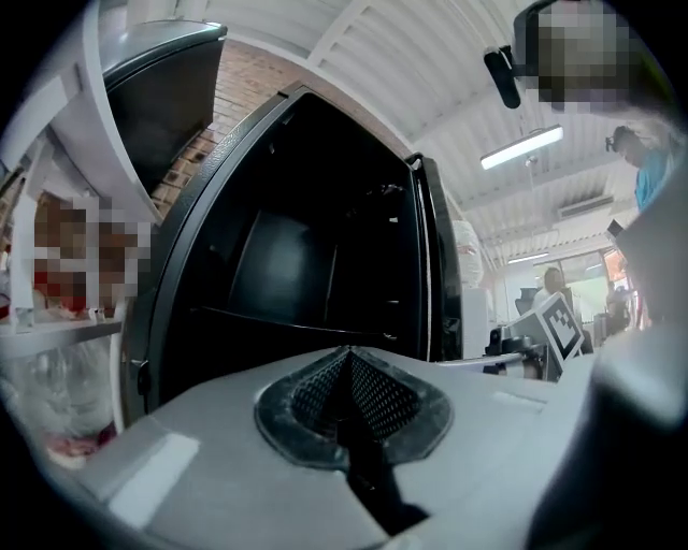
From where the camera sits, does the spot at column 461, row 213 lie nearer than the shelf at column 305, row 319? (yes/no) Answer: No
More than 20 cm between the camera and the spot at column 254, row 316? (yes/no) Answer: Yes
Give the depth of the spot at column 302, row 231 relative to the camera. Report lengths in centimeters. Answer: 51.1 cm
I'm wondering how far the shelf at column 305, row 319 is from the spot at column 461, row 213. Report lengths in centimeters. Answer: 314.8 cm
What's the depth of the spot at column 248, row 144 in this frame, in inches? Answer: 5.5 in
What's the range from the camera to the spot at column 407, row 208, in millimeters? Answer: 349 mm
